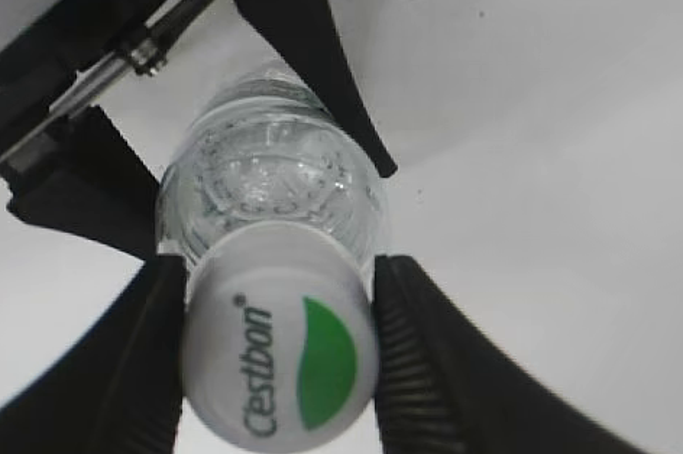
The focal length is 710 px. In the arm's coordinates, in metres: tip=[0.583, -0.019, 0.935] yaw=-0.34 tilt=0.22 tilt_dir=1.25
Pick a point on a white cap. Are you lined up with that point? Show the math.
White cap: at (280, 337)
Spot straight below the gripper: (281, 310)
Gap right in the image ≈ 0.000 m
Gap up in the image ≈ 0.004 m
Image right, in the arm's axes = (cos(yaw), sin(yaw)) = (cos(-0.34), sin(-0.34)) = (0.943, -0.333)
Image up, in the arm's axes = (-sin(yaw), cos(yaw)) = (0.333, 0.943)
Move = gap right × image right + gap up × image up = 0.000 × (0.943, -0.333) + 0.004 × (0.333, 0.943) = (0.001, 0.004) m
Target = tip + move = (0.583, -0.019) + (0.001, 0.004) = (0.584, -0.015) m
Distance to move = √(0.001² + 0.004²) = 0.004 m
Lined up (within 0.02 m)? 0.004 < 0.02, so yes
